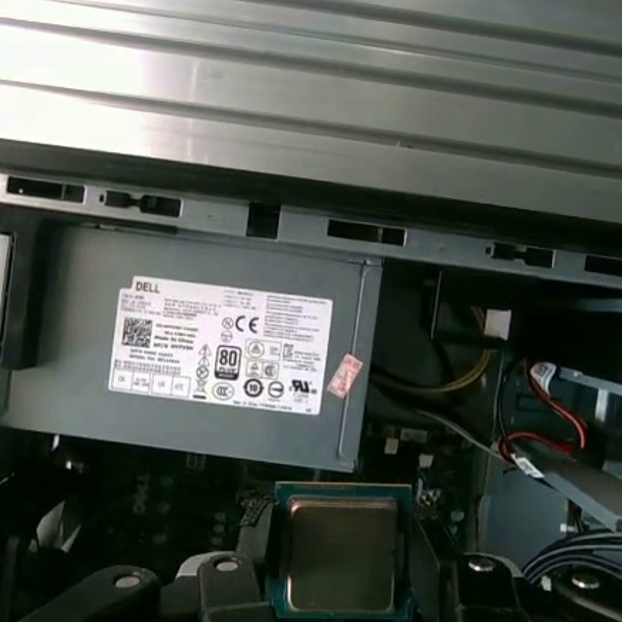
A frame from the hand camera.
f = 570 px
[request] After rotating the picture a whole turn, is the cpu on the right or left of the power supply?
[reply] right
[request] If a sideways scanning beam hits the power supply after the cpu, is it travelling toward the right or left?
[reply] left
